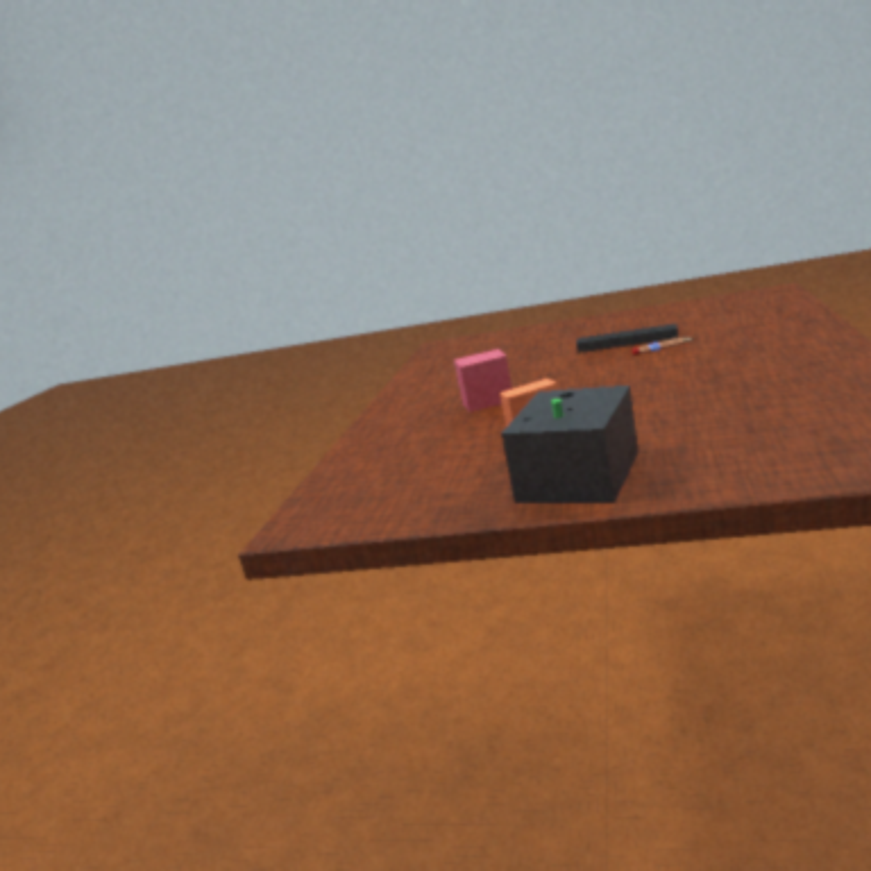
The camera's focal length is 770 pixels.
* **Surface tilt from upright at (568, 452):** 0 degrees
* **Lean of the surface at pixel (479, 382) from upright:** 0 degrees
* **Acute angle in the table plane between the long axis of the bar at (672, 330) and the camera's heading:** 72 degrees
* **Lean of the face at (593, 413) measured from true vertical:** 90 degrees
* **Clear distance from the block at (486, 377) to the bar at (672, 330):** 17.4 cm
